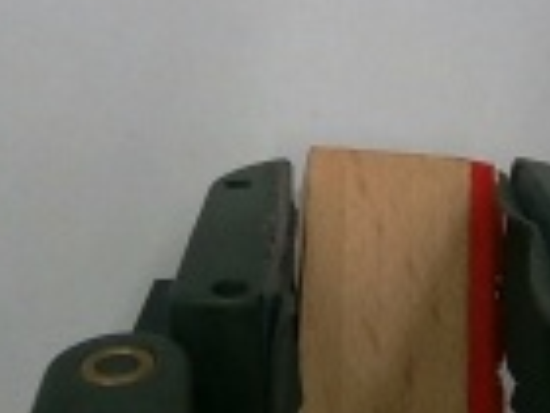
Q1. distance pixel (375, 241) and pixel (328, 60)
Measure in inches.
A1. 1.6 inches

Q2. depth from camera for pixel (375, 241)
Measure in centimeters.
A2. 9.5 centimeters

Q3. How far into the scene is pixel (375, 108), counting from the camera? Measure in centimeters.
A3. 12.5 centimeters

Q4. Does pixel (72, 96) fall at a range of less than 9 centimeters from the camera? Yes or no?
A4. No

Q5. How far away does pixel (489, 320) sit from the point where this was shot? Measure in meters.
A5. 0.092 meters

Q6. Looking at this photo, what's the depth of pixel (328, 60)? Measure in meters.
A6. 0.127 meters

